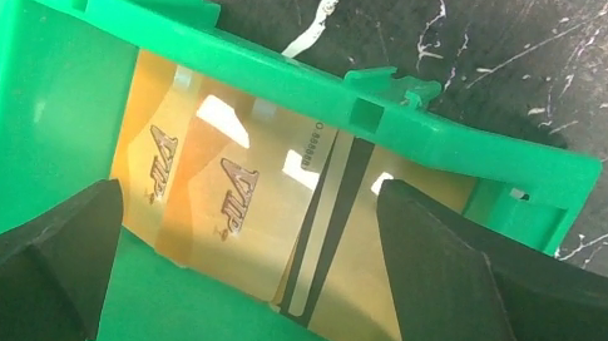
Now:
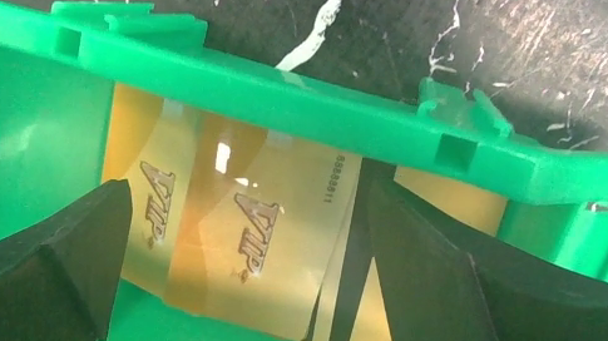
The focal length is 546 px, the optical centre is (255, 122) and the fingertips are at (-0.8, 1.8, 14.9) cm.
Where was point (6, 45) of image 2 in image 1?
[36, 0]
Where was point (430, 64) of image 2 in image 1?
[419, 51]
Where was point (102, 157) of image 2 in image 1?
[120, 119]
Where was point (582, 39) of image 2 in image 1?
[560, 27]
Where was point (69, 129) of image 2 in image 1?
[93, 92]
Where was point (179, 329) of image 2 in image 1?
[167, 277]
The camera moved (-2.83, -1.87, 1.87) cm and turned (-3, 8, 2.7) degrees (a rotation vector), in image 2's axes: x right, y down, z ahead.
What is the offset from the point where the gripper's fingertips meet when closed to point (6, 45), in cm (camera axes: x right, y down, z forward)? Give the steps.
Same point in image 1: (36, 0)
Lens distortion: small
With the camera's turn undone = (36, 0) rotated by (3, -8, -2.7) degrees = (-69, -27)
Parallax in x = -69 − 6 = -75 px
Pixels from centre = -69 − 255 = -324 px
Depth = (focal length × move right − pixels from centre × move ahead) / parallax = (546 × (-2.83) − (-324) × 1.87) / (-75) = (-1545.18 − (-605.88)) / (-75) = -939.3 / (-75) = 12.5 cm
Right of the camera = (x − centre x) × depth / focal length = (6 − 255) × 12.5 / 546 = -5.7 cm
Down from the camera = (y − centre y) × depth / focal length = (45 − 122) × 12.5 / 546 = -1.8 cm
From the fingertips = (right, down, depth) − fingertips = (-5.7, -1.8, 12.5) − (-0.8, 1.8, 14.9) = (-4.9, -3.6, -2.4) cm
Between the fingers? no
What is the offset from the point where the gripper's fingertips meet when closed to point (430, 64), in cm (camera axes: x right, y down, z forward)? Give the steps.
Same point in image 1: (419, 51)
Lens distortion: small
With the camera's turn undone = (419, 51) rotated by (3, -8, -2.7) degrees = (336, 19)
Parallax in x = 336 − 430 = -94 px
Pixels from centre = 336 − 255 = 81 px
Depth = (focal length × move right − pixels from centre × move ahead) / parallax = (546 × (-2.83) − 81 × 1.87) / (-94) = (-1545.18 − 151.47) / (-94) = -1696.65 / (-94) = 18.0 cm
Right of the camera = (x − centre x) × depth / focal length = (430 − 255) × 18.0 / 546 = 5.8 cm
Down from the camera = (y − centre y) × depth / focal length = (64 − 122) × 18.0 / 546 = -1.9 cm
From the fingertips = (right, down, depth) − fingertips = (5.8, -1.9, 18.0) − (-0.8, 1.8, 14.9) = (6.6, -3.7, 3.1) cm
Between the fingers? no
